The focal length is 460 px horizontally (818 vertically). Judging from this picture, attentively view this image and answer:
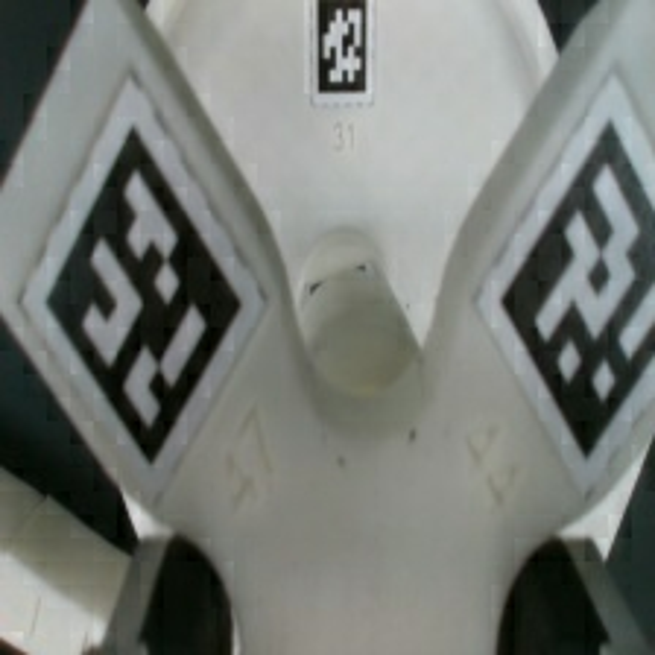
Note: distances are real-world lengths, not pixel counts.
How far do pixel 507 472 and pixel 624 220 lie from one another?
25mm

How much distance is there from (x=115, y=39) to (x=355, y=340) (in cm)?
6.3

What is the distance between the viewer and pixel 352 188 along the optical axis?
0.632ft

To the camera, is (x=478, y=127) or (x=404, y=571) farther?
(x=478, y=127)

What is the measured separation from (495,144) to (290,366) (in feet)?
0.498

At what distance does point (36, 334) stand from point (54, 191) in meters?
0.012

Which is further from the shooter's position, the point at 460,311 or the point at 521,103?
the point at 521,103

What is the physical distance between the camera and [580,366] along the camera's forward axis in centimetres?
6.6

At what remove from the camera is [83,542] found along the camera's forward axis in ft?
0.662

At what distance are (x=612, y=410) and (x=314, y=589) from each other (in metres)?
0.048

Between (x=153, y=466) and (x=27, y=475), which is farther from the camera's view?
(x=27, y=475)

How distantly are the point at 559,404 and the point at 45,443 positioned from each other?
211 millimetres

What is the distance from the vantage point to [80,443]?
0.205 metres

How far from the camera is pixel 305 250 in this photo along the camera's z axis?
0.640ft

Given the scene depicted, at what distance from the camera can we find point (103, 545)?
206 mm

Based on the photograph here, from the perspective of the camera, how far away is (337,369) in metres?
0.106

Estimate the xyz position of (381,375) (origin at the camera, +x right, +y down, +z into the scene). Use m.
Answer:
(0.011, 0.007, 0.106)

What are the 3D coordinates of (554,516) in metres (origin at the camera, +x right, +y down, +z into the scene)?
(0.034, 0.017, 0.072)

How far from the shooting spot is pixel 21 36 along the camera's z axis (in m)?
0.182

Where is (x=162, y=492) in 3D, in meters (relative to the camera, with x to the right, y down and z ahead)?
(-0.026, 0.015, 0.071)

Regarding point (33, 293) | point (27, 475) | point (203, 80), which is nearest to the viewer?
point (33, 293)

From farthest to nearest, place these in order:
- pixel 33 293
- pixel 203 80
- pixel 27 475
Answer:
pixel 27 475 → pixel 203 80 → pixel 33 293

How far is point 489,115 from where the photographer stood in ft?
0.626
